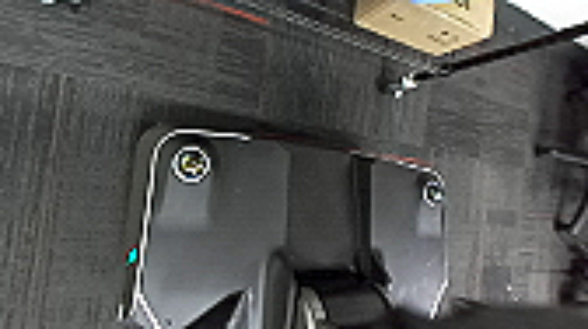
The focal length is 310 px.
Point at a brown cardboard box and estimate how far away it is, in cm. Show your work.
Location: (425, 19)
Edges: (369, 28), (491, 28)
Size in the image = 491 - 369 = 122 px
True size ≈ 26.4 cm
Distance = focal length · true size / size in the image = 310 · 26.4 / 122 = 67.1 cm
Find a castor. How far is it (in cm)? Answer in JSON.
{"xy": [397, 82], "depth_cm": 95.4}
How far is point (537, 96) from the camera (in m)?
1.444
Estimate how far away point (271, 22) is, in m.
0.831
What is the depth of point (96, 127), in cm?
65.1
